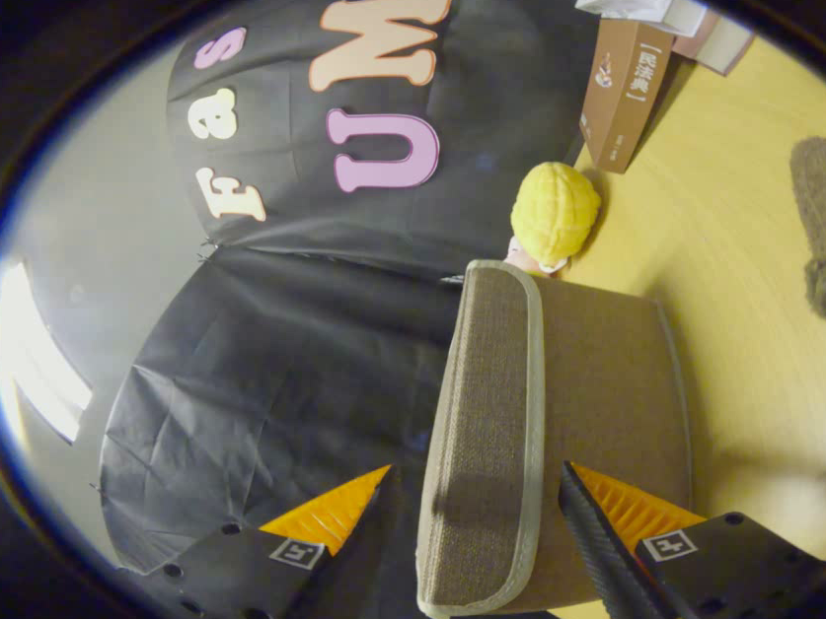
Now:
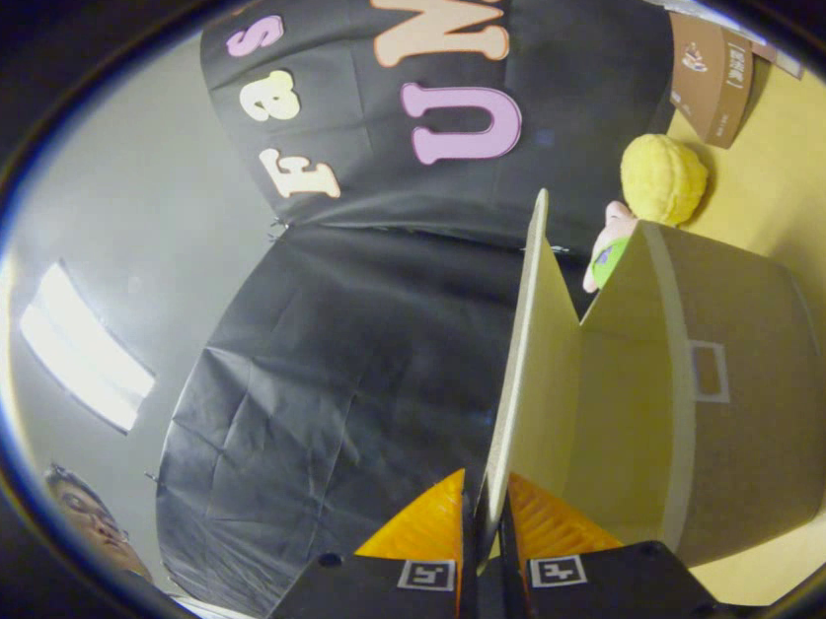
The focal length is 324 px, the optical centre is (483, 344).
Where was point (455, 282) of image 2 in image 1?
[365, 311]
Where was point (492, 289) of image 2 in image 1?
[402, 320]
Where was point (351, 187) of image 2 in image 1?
[277, 211]
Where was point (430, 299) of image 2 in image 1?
[340, 327]
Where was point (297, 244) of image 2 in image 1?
[223, 267]
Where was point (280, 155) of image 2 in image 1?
[214, 175]
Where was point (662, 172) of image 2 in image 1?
[546, 204]
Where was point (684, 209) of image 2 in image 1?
[570, 242]
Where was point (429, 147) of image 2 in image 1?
[350, 174]
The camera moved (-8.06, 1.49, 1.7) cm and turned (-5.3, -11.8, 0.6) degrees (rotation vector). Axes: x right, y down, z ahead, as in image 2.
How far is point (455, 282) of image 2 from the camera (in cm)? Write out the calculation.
Same point in image 1: (365, 311)
Lens distortion: too large to triangulate
Depth ≈ 98.2 cm
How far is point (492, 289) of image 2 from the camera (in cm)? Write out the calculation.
Same point in image 1: (402, 320)
Lens distortion: too large to triangulate
Depth ≈ 95.5 cm
